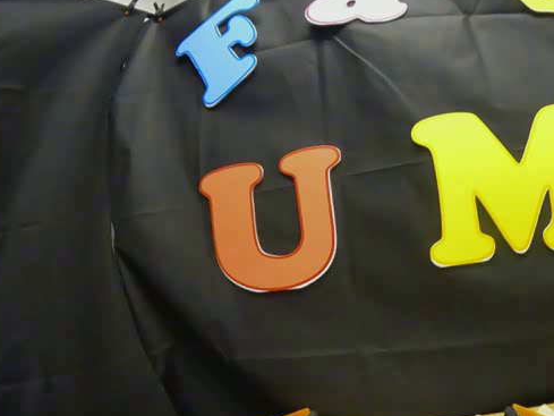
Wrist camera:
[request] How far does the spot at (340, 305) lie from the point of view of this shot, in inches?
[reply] Roughly 24.1 in.
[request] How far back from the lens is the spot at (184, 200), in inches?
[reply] Roughly 31.2 in.
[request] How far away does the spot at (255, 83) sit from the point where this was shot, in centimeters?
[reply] Roughly 77.3 cm.
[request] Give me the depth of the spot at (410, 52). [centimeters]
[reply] Roughly 61.9 cm.
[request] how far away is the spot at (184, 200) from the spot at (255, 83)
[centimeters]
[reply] Roughly 31.9 cm.
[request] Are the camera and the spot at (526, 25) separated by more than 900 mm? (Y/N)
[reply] N.
